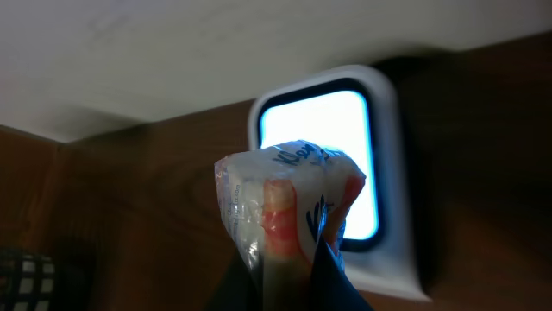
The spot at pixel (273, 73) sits 26.0 centimetres from the camera.
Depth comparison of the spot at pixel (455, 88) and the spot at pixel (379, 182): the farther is the spot at pixel (455, 88).
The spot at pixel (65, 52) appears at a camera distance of 28.4 centimetres.
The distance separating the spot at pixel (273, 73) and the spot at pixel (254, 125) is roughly 10.6 centimetres.
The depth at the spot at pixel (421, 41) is 19.3 centimetres.
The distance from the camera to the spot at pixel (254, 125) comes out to 17.1 centimetres.
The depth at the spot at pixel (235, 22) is 20.4 centimetres.
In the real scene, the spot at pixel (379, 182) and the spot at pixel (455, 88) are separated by 11.5 centimetres, point to point.
